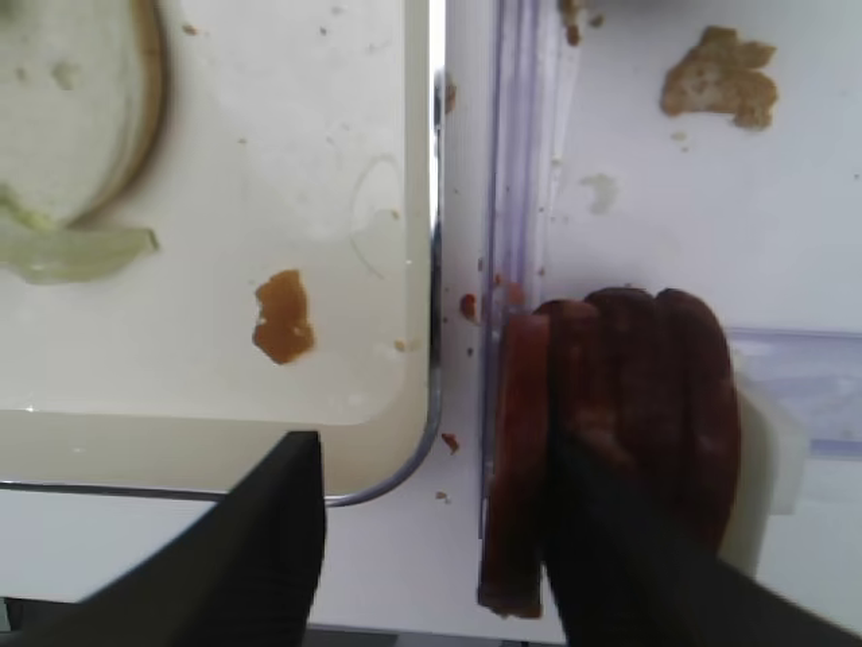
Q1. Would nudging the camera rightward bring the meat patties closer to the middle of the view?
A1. yes

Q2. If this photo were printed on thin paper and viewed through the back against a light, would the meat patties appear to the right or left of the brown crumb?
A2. left

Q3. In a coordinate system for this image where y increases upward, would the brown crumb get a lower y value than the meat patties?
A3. no

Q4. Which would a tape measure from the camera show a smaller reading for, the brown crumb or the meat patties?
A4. the meat patties

